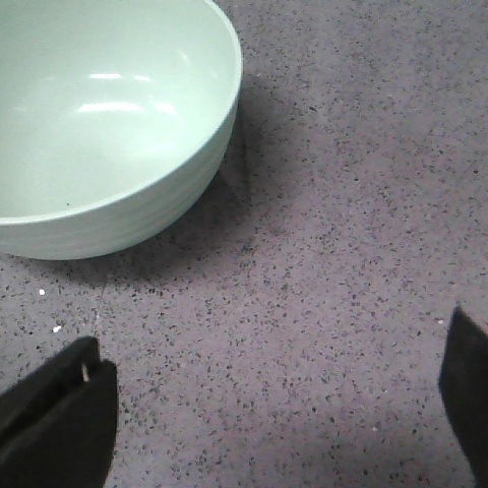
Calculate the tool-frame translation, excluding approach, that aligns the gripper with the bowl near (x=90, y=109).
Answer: left: 127 mm; up: 28 mm
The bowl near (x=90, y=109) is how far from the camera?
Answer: 354 mm
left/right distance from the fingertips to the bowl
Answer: left: 127 mm
